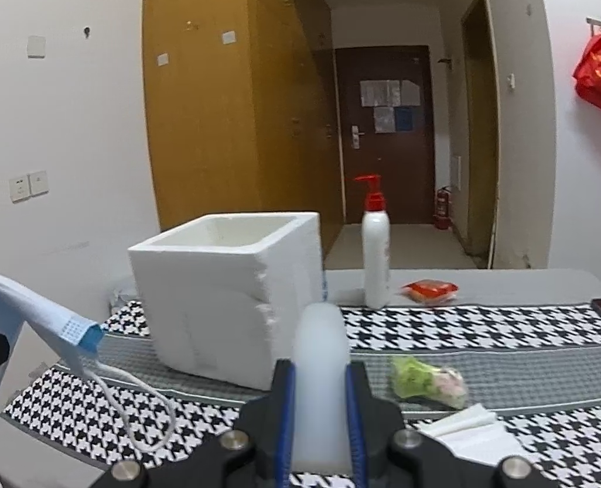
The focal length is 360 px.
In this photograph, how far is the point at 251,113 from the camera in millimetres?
1522

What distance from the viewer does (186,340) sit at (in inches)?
15.34

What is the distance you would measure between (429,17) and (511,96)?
242.7cm

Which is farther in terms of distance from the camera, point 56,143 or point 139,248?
point 56,143

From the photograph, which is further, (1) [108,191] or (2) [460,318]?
(1) [108,191]

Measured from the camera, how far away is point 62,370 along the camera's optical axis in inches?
16.81

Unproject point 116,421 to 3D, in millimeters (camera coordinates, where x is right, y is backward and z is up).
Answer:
(-210, -327, -192)

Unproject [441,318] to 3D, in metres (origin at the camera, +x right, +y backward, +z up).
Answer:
(0.205, -0.486, -0.105)

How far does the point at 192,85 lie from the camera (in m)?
1.54

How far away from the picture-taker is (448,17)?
2844 millimetres

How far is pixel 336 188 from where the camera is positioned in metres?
3.69

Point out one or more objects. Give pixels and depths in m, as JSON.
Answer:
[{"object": "white box", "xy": [225, 306], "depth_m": 0.353}, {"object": "tablecloth", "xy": [523, 337], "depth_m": 0.408}]

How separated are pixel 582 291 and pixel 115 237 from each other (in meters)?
1.65

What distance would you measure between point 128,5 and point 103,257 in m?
1.26

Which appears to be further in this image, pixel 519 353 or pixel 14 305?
pixel 519 353

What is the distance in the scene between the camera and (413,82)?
11.627 ft

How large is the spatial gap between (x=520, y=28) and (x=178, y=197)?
6.293 ft

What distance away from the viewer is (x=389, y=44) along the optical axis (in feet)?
11.41
